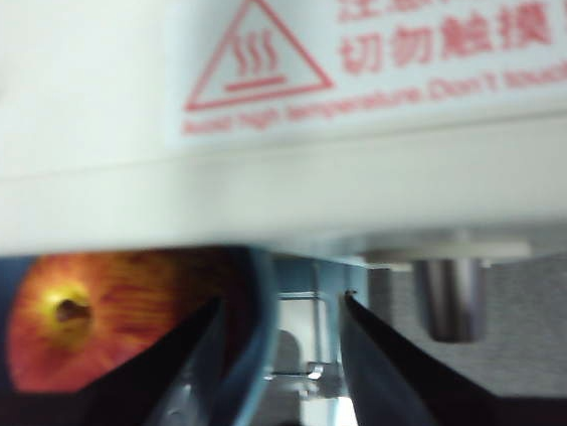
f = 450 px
Q: Estimate how far from the lens the apple seen at (107, 317) is. Report lengths in mm.
A: The distance between the camera and the apple seen at (107, 317) comes out to 119 mm.
Q: Range to the surface at (50, 61) (mm)?
A: The range from the camera to the surface at (50, 61) is 75 mm.
Q: Which is closer to the camera if you compare the surface at (21, 10) and the surface at (418, 93)?
A: From the camera's viewpoint, the closer of the surface at (21, 10) and the surface at (418, 93) is the surface at (418, 93).
Q: camera distance: the surface at (566, 120) less than the surface at (460, 397)? True or false?
A: True
Q: What's the spatial distance between the apple seen at (107, 317) and the surface at (566, 120) (mm)?
A: In the real scene, the apple seen at (107, 317) and the surface at (566, 120) are separated by 110 mm, point to point.
